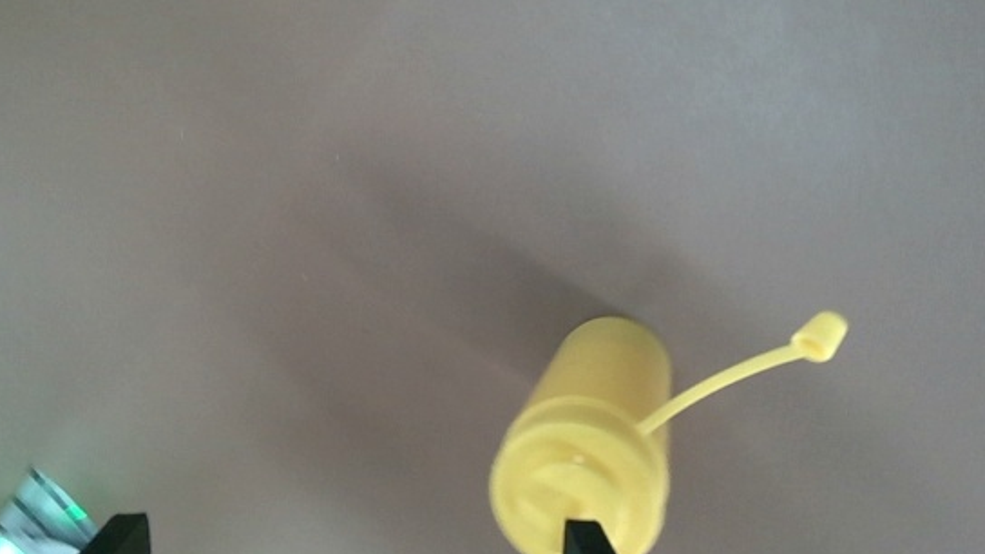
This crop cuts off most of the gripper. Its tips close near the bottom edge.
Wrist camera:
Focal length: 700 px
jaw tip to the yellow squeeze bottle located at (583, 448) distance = 4.3 in
